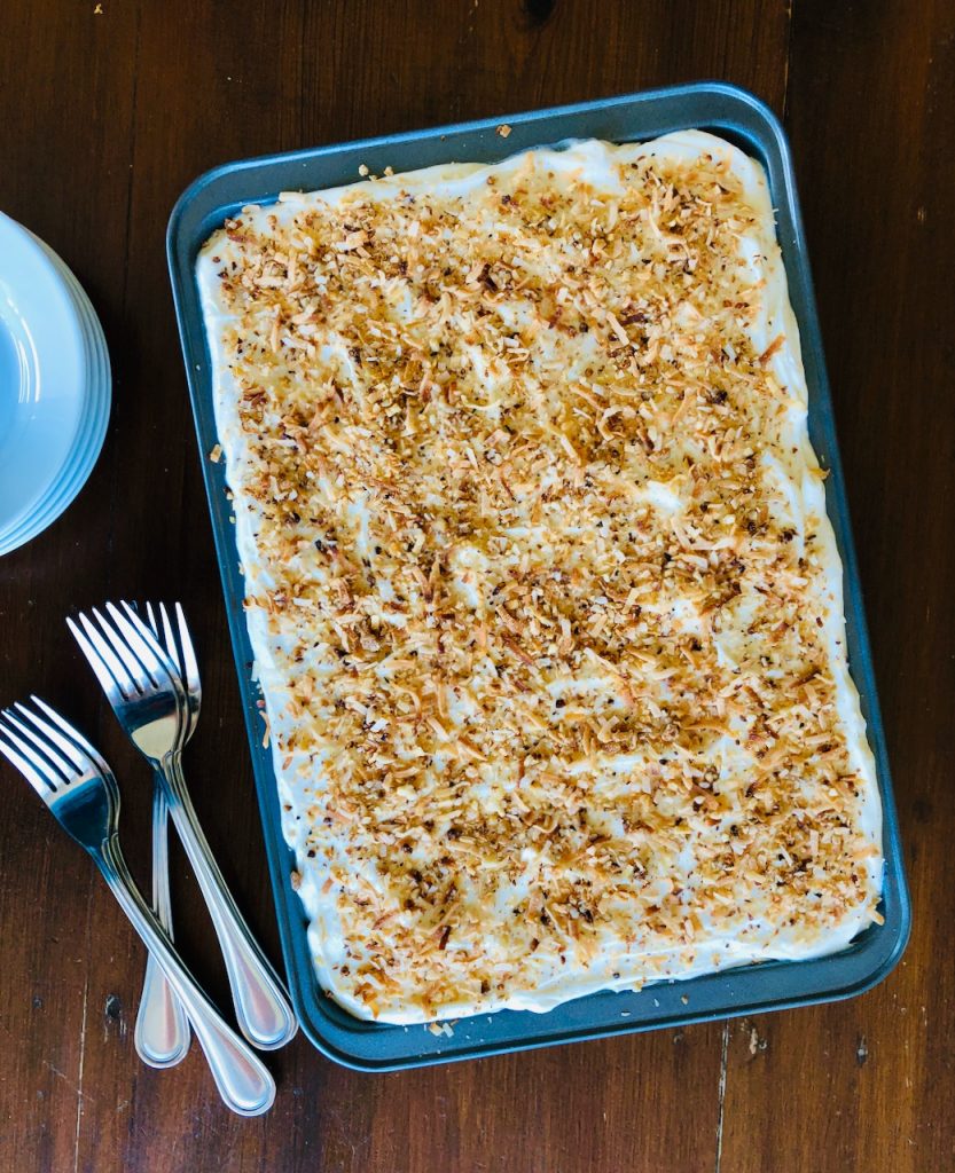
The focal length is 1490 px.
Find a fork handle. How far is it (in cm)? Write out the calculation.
Pixel: (232, 929)
Edge pixels: (163, 761), (279, 1046)
Size in the image = √((279 − 163)² + (1046 − 761)²) = 308 px
Actual size ≈ 13.3 cm
Distance from the camera = focal length × actual size ÷ size in the image = 1490 × 13.3 ÷ 308 = 64.3 cm
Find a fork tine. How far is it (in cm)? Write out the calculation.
Pixel: (101, 658)
Edge pixels: (68, 619), (128, 698)
Size in the image = √((128 − 68)² + (698 − 619)²) = 99 px
Actual size ≈ 4.3 cm
Distance from the camera = focal length × actual size ÷ size in the image = 1490 × 4.3 ÷ 99 = 64.7 cm
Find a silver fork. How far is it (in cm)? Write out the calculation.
Pixel: (155, 988)
Edge pixels: (158, 1065), (177, 604)
Size in the image = √((177 − 158)² + (1065 − 604)²) = 461 px
Actual size ≈ 20.1 cm
Distance from the camera = focal length × actual size ÷ size in the image = 1490 × 20.1 ÷ 461 = 65.0 cm
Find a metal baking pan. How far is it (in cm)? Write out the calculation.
Pixel: (491, 146)
Edge pixels: (470, 125), (611, 1032)
Size in the image = √((611 − 470)² + (1032 − 125)²) = 918 px
Actual size ≈ 37.1 cm
Distance from the camera = focal length × actual size ÷ size in the image = 1490 × 37.1 ÷ 918 = 60.2 cm
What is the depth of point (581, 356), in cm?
59.6
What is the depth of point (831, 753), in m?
0.59
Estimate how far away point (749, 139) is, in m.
0.60
